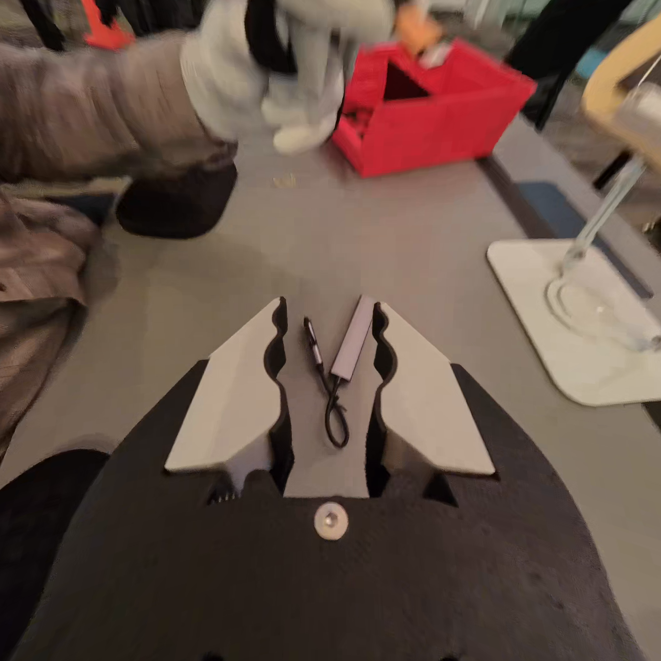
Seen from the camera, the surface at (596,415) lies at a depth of 26.9 centimetres.
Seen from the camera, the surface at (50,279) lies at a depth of 23.5 centimetres.
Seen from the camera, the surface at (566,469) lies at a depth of 24.2 centimetres.
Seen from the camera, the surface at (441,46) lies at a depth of 10.5 centimetres.
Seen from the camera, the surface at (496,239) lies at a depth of 39.3 centimetres.
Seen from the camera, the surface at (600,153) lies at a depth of 205.7 centimetres.
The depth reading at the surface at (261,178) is 42.7 centimetres.
